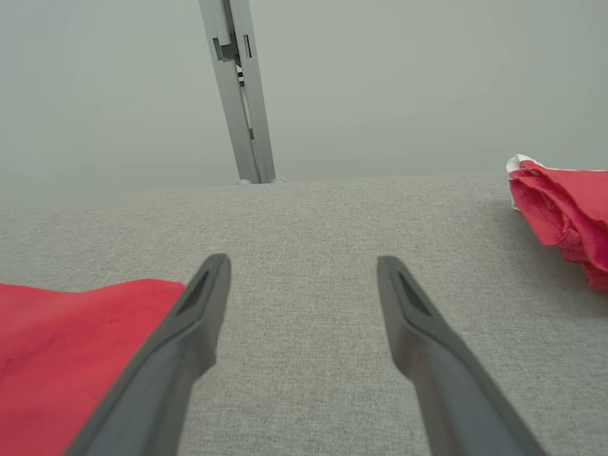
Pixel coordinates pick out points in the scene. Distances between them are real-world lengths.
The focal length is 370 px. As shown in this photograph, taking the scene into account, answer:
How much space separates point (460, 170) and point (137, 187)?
2.159ft

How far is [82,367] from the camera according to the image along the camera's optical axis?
18.8 centimetres

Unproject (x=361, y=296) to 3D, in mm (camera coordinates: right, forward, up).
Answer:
(38, 253, -46)

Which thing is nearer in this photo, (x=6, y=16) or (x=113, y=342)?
(x=113, y=342)

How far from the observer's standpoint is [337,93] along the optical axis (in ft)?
2.175

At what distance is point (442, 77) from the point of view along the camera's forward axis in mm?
632

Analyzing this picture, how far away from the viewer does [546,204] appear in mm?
251

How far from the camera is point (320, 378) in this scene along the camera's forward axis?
0.204 metres

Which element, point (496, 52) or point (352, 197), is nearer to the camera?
point (352, 197)

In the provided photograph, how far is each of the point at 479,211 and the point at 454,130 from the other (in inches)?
15.37

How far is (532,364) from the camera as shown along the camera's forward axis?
7.90 inches

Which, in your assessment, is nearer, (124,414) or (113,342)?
(124,414)

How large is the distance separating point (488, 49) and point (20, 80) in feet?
2.798

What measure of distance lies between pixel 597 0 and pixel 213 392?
73.9 centimetres

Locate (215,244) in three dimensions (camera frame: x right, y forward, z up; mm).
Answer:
(-77, 321, -14)

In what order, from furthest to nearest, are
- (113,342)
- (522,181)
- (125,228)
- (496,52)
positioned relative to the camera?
(496,52), (125,228), (522,181), (113,342)

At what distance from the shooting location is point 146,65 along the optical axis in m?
0.663

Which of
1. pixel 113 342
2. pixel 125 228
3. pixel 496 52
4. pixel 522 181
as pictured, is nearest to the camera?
pixel 113 342

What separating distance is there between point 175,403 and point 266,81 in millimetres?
667

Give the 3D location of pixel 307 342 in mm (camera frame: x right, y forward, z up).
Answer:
(2, 223, -69)

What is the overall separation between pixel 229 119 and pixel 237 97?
0.146 feet

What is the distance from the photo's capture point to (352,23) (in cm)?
60.4

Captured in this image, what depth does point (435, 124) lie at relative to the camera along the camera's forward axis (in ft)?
2.203
